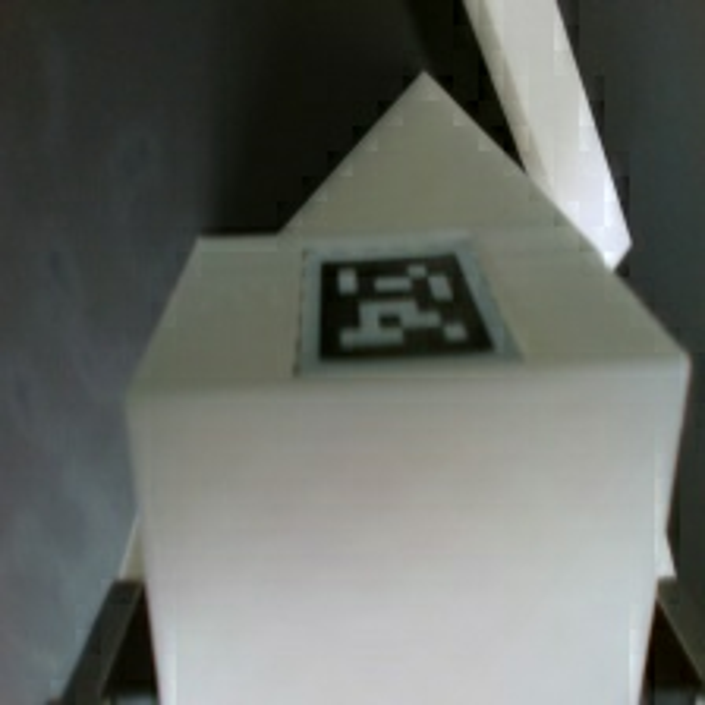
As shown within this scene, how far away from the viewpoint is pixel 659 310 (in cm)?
24.2

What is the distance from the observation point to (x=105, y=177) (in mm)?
200

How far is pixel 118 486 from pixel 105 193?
0.257ft

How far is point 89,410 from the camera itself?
0.22 metres

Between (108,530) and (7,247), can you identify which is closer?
(7,247)

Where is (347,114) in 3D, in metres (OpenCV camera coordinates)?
(-0.004, -0.054, 0.204)

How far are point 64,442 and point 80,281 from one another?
4.5 centimetres

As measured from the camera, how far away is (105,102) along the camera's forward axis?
0.19 metres

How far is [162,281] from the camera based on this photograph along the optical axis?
0.21m

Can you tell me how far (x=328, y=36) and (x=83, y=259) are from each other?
11.4 cm

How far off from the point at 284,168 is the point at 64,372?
0.11 m

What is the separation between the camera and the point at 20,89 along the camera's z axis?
19.0 centimetres

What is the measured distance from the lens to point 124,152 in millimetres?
199

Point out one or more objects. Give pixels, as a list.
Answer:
- block (394, 410)

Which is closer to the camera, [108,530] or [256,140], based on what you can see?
[256,140]

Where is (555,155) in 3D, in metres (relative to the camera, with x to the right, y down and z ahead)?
(0.075, -0.041, 0.190)

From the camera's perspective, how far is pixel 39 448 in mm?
223
